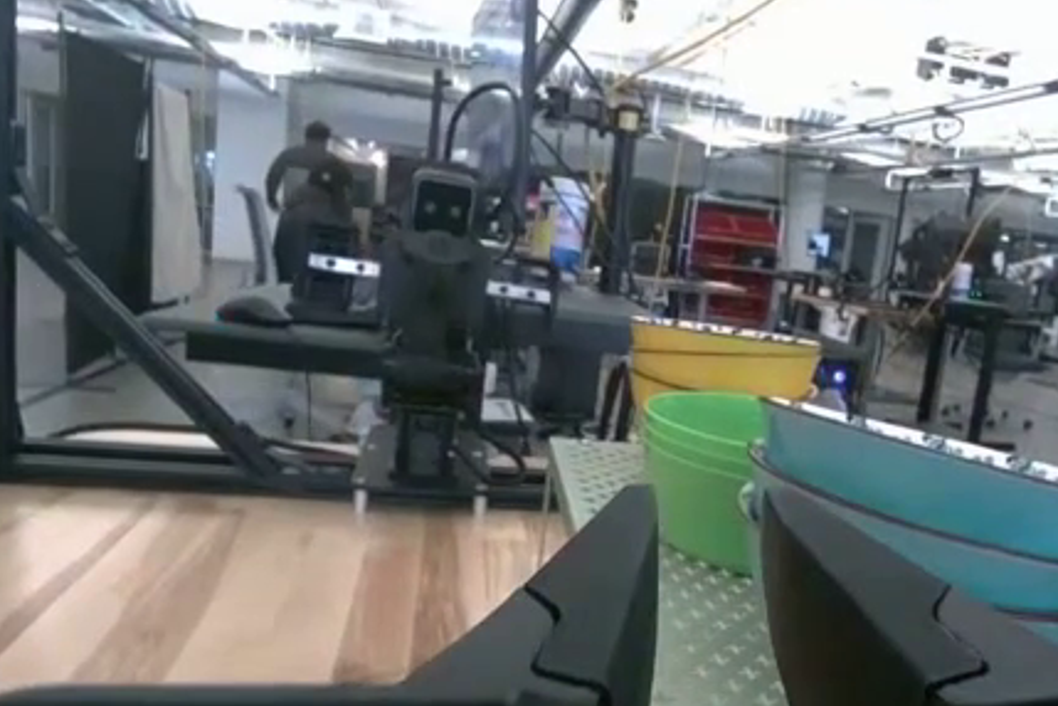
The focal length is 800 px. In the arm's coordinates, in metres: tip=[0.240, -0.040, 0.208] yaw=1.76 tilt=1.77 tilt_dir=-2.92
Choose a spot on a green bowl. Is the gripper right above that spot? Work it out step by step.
Green bowl: at (704, 522)
Spot straight below the gripper: below the image
Gap right in the image ≈ 0.030 m
Gap up in the image ≈ 0.219 m
Image right, in the arm's axes = (cos(yaw), sin(yaw)) = (cos(1.76), sin(1.76)) = (-0.188, 0.982)
Image up, in the arm's axes = (-sin(yaw), cos(yaw)) = (-0.982, -0.188)
Move = gap right · image right + gap up · image up = 0.030 · (-0.188, 0.982) + 0.219 · (-0.982, -0.188) = (-0.221, -0.012) m
Target = tip + move = (0.240, -0.040) + (-0.221, -0.012) = (0.019, -0.052) m
Length of the move = √((-0.221)² + (-0.012)²) = 0.221 m
Lined up (within 0.02 m)? 0.221 ≥ 0.02, so no
